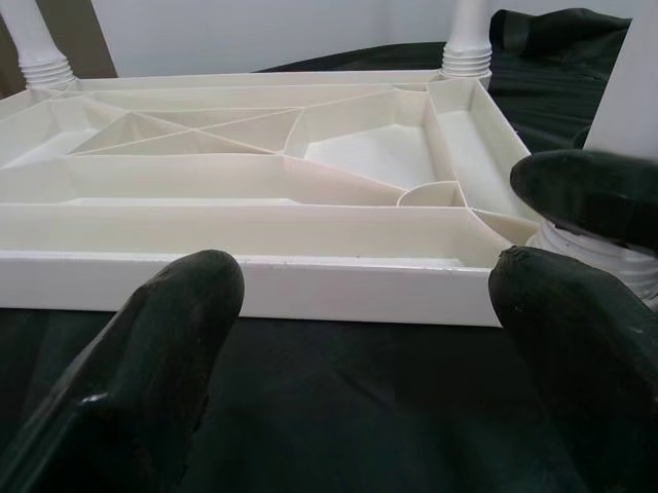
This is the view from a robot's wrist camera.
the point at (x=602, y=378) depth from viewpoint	2.5 in
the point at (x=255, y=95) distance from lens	13.7 in
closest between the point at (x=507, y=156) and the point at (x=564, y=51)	the point at (x=507, y=156)
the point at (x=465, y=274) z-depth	5.7 in
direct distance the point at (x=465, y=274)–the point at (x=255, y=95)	10.7 in
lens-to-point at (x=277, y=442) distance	5.4 in
